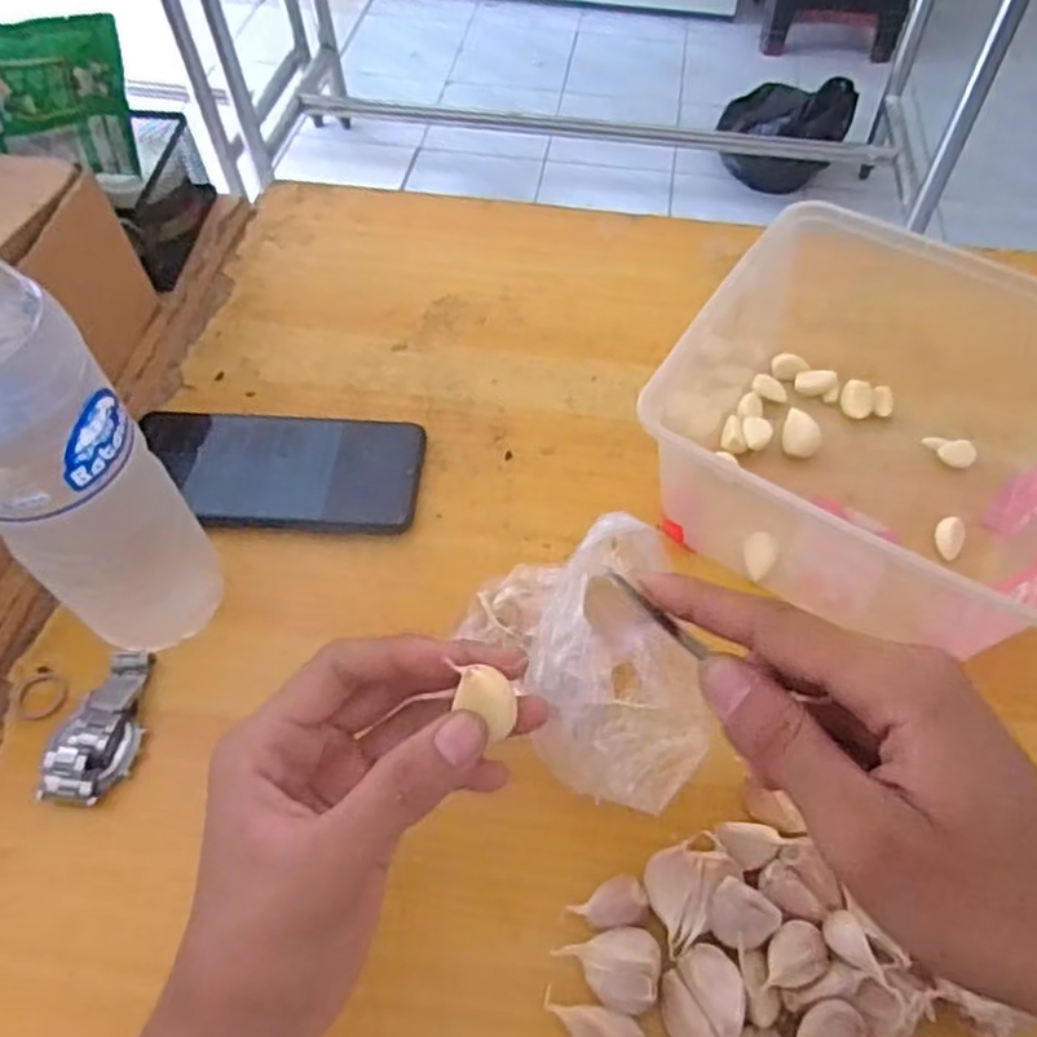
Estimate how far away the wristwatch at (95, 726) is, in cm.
36.0
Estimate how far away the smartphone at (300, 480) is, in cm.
44.1
